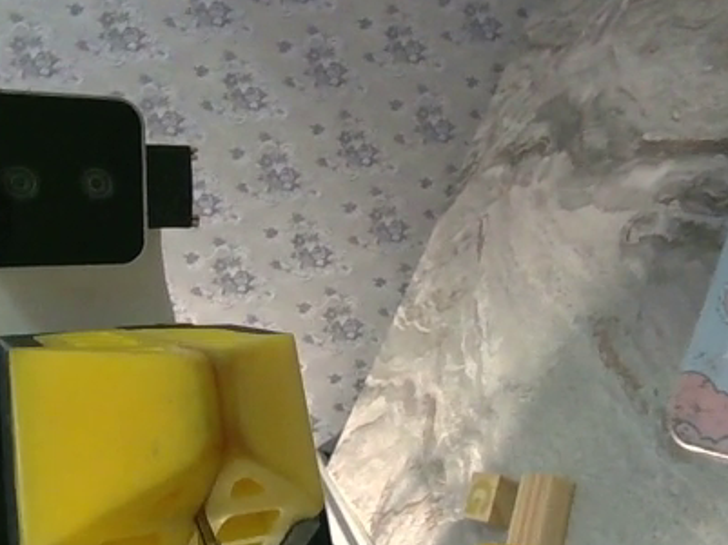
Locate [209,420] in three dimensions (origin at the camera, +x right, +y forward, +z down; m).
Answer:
(-0.021, 0.094, 0.020)

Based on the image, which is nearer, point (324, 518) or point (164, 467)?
point (164, 467)

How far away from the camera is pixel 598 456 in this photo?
0.379 m

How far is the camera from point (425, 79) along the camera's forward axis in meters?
0.760

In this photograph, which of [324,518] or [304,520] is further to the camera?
[324,518]

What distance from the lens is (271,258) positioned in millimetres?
735

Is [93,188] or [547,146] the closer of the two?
[93,188]

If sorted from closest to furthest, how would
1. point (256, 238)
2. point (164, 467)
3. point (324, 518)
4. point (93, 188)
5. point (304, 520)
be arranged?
point (164, 467), point (304, 520), point (324, 518), point (93, 188), point (256, 238)

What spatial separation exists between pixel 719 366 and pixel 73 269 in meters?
0.200

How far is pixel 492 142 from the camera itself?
68.5 centimetres

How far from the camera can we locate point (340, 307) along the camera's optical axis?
0.758m

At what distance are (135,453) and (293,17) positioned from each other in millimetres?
686

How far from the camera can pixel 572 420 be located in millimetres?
409

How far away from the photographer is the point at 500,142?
2.204ft

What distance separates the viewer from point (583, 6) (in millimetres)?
632

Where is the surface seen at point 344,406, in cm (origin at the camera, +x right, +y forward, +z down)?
(-2.3, 77.0, 14.6)

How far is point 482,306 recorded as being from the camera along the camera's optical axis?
22.42 inches

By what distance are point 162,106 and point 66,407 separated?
641 millimetres

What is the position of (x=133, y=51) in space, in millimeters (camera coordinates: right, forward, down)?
(-225, 683, -215)

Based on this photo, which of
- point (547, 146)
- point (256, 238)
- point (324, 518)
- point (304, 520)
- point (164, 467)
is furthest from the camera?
point (256, 238)

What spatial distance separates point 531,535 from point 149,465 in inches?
12.79

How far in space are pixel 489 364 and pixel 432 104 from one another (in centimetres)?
34.4

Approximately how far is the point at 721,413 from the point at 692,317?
146 millimetres
